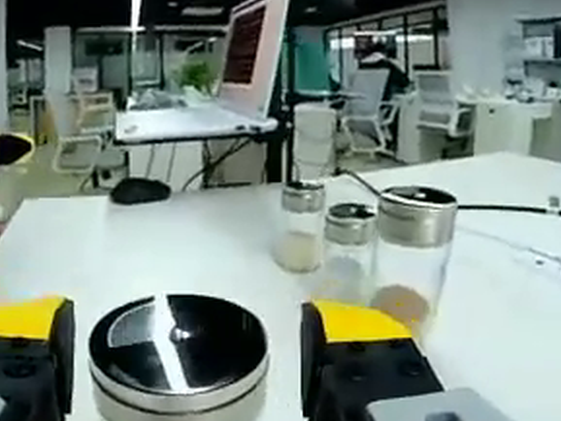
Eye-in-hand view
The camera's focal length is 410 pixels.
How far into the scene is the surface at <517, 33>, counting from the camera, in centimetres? 417.1 centimetres
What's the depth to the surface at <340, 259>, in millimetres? 339 millimetres
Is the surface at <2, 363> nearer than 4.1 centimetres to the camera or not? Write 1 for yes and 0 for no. 0
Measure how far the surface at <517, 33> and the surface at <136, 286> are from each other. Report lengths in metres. 5.365 metres
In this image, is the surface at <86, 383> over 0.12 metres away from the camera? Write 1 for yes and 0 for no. 1
